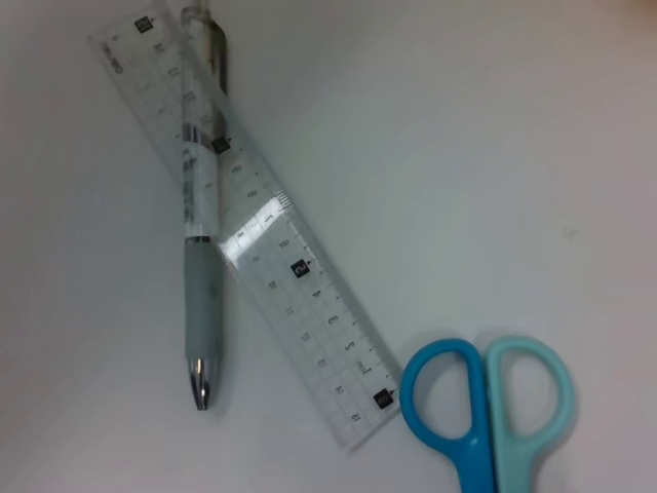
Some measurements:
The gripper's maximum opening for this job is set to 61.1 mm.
> Find the depth of the ruler at (262, 240). Measure in cm.
20.9 cm
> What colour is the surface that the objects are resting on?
White or light grey
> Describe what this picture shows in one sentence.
A transparent ruler lies across a pen on a pale surface, with the handles of a pair of scissors visible near the bottom edge.
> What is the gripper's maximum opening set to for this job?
61.1 mm
> Straight-line distance, the ruler at (262, 240) to the surface at (197, 473), in cm?
7.7 cm
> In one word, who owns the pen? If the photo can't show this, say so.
Unknown
